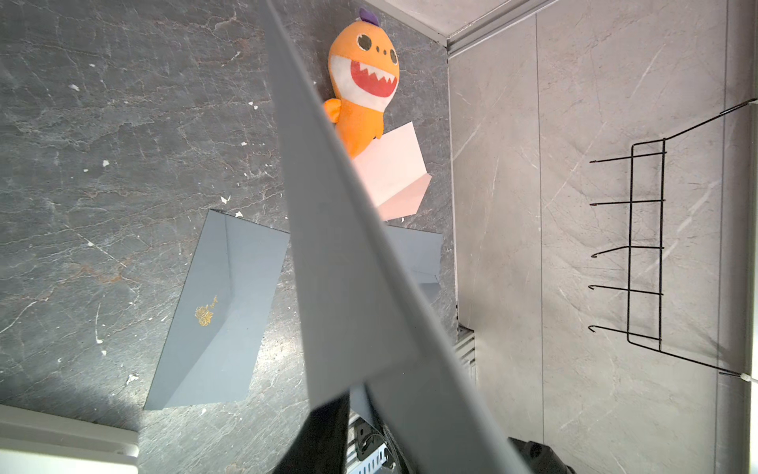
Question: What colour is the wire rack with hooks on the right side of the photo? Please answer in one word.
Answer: Black

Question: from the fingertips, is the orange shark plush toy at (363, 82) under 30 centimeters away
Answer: No.

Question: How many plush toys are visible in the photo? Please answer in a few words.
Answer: One plush toy

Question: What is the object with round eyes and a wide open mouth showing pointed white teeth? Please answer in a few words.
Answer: A shark plush toy

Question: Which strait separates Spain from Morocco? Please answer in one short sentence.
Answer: The Strait of Gibraltar separates Spain from Morocco.

